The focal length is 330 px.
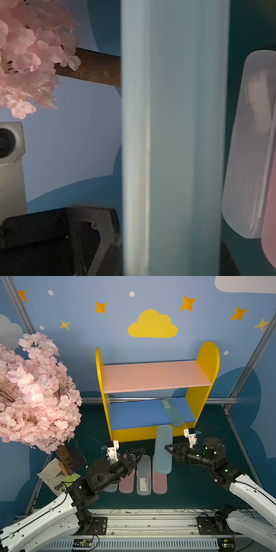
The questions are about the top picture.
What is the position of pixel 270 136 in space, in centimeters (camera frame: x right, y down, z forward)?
(15.7, -0.4, 38.7)

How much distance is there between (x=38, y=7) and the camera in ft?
1.628

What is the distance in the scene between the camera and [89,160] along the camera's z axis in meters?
0.812

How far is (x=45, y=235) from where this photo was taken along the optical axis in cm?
27.0

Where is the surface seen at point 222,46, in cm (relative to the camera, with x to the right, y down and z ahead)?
(1.6, -1.6, 5.8)

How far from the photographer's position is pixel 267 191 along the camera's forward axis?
1.286 ft

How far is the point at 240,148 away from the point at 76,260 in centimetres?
26.0

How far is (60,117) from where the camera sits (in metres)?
0.765

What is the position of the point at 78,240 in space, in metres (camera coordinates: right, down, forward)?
(-0.043, 0.068, 0.263)

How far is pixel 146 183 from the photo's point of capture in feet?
0.213

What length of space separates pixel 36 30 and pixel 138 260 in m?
0.450

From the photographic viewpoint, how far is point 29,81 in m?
0.490

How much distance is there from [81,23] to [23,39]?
0.974 ft

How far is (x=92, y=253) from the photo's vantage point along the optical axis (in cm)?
24.8

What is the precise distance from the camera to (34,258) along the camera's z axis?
25.7 centimetres
